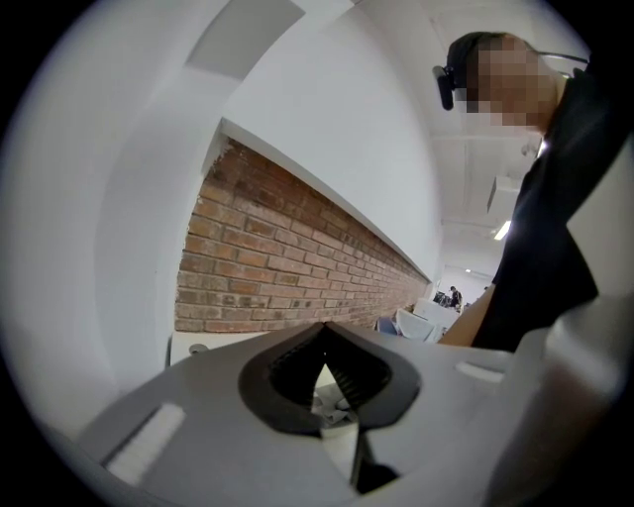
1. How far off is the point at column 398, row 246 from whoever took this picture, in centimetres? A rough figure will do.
107
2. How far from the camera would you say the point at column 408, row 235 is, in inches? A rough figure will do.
47
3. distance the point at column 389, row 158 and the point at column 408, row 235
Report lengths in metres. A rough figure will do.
0.70
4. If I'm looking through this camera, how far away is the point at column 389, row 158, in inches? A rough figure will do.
30
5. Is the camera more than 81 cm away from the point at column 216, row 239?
no
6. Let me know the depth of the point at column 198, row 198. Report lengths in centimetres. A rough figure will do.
38
